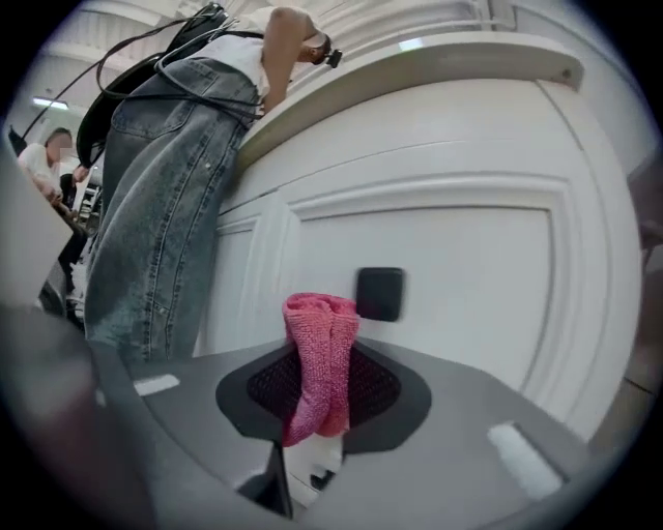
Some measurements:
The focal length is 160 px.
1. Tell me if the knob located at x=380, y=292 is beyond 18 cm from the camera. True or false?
False.
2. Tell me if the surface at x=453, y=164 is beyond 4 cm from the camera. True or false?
True.
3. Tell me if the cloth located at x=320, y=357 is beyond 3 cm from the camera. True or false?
True.
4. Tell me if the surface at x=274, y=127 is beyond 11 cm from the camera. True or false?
True.
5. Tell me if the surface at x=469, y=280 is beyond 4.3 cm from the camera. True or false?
True.
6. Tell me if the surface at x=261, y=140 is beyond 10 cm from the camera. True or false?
True.
